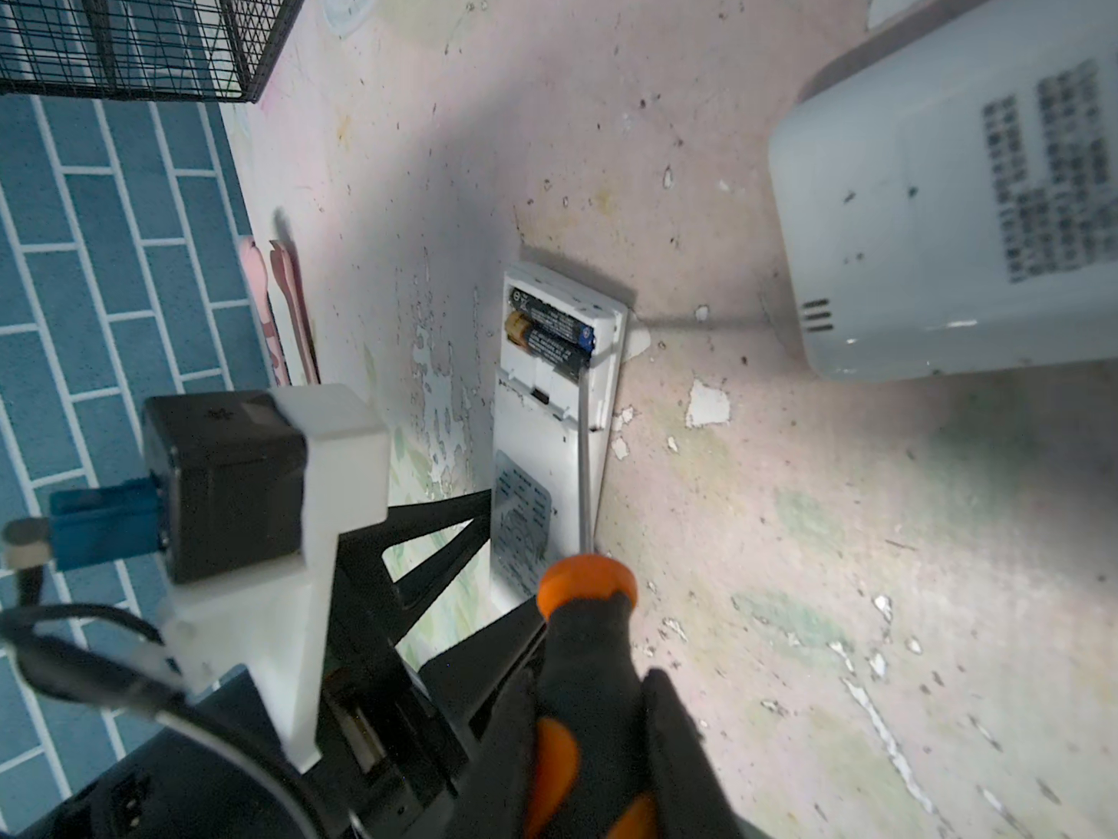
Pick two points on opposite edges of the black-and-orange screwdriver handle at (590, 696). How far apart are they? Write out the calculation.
Physical size ≈ 1.5 cm
Opposite edges: (535, 696), (641, 696)
Apparent size = 641 − 535 = 106 px
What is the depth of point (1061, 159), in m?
0.07
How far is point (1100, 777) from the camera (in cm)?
10.2
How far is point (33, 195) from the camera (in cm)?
45.6
